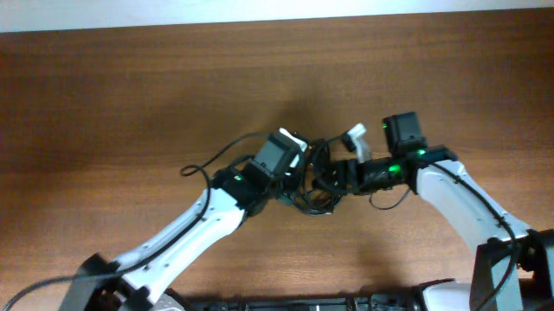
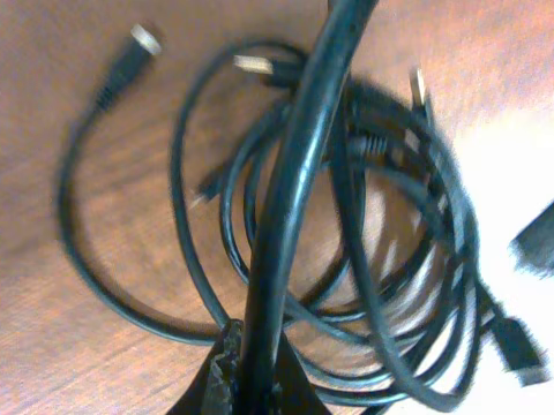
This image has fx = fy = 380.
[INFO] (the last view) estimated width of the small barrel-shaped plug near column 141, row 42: 15 millimeters
